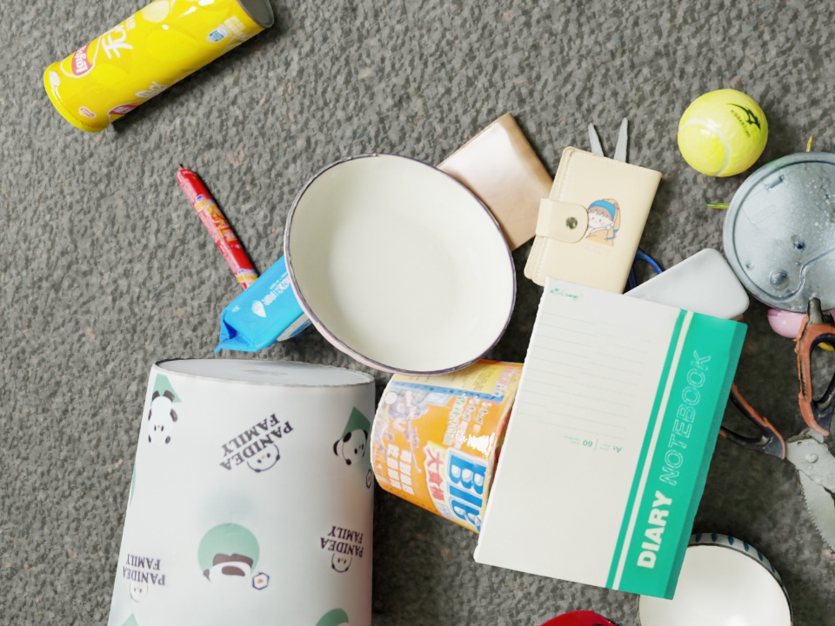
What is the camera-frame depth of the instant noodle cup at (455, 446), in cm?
65.3
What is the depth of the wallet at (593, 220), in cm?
64.8
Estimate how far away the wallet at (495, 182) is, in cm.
68.9
